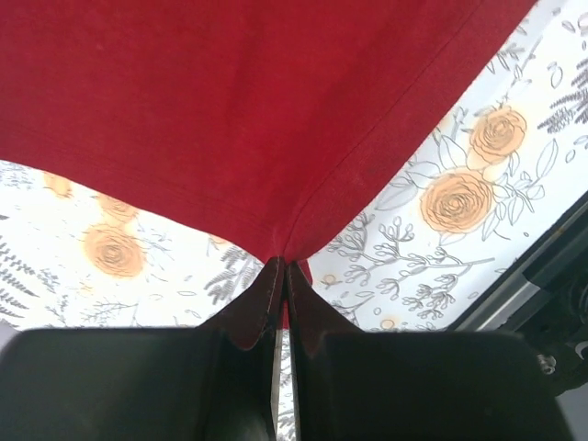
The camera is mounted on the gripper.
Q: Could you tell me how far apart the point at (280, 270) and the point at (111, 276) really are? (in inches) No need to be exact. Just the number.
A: 7
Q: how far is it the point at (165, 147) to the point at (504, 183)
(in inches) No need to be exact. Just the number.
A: 7
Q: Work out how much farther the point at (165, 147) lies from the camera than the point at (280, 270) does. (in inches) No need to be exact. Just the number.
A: 3
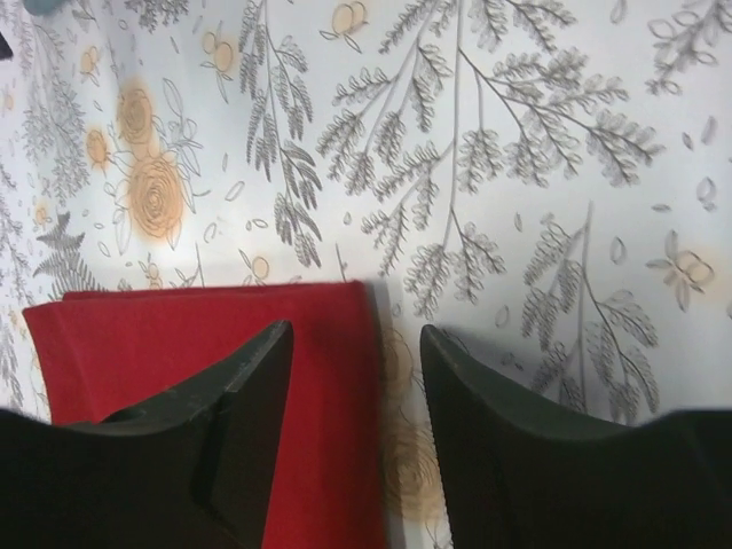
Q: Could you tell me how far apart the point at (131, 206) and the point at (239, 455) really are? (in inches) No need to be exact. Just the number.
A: 7
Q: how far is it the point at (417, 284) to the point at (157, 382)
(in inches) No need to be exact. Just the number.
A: 5
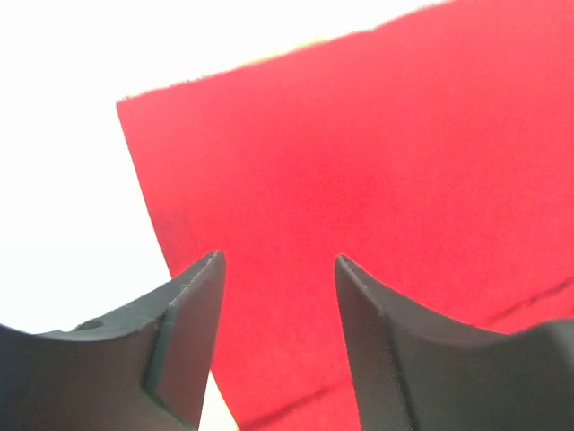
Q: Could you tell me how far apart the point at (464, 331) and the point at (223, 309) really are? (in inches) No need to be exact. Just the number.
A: 9
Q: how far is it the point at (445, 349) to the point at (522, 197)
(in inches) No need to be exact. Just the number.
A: 13
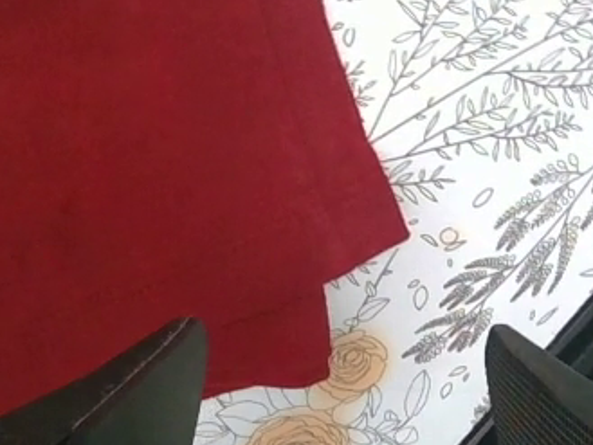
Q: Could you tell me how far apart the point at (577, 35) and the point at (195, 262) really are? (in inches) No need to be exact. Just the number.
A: 5
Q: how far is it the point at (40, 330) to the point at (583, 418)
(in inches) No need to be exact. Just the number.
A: 7
